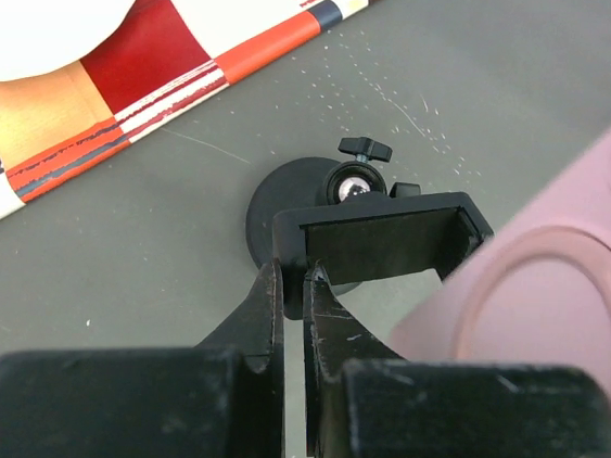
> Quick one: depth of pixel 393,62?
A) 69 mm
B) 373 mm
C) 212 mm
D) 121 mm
B)
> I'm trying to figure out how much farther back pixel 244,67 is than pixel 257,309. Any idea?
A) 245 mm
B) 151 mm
A)
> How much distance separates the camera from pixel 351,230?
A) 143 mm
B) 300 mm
A)
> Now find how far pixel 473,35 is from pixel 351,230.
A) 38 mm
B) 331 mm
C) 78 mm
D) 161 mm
B)
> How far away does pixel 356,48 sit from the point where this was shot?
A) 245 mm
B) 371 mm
B)
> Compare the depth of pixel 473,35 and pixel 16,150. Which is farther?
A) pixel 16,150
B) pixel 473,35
B)
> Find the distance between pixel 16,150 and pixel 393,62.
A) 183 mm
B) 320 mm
B)
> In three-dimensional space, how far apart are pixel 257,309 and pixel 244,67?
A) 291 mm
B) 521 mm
A)
